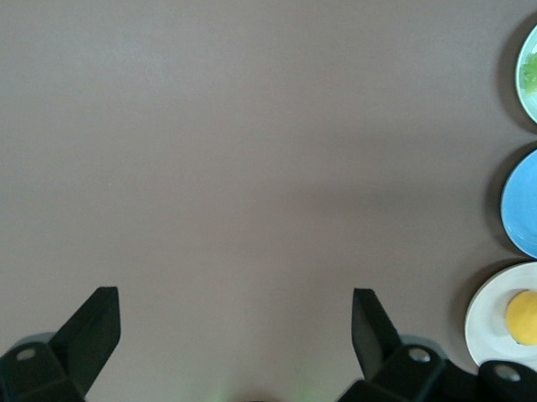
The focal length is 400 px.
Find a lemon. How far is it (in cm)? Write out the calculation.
Position in the image: (531, 315)
Edges: (532, 290), (532, 345)
Size in the image = 345 − 290 = 55 px
True size ≈ 8.7 cm
Distance from the camera = focal length × true size / size in the image = 400 × 8.7 / 55 = 63.3 cm
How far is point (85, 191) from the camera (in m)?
0.640
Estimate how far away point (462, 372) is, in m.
0.105
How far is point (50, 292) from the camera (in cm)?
67.3
